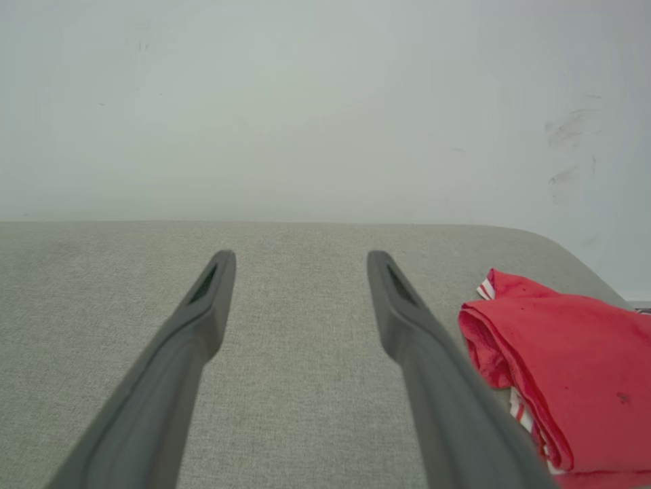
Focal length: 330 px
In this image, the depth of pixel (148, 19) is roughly 50cm.
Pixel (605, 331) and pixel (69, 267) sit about 55cm from each other.
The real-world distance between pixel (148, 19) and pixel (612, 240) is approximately 97cm.
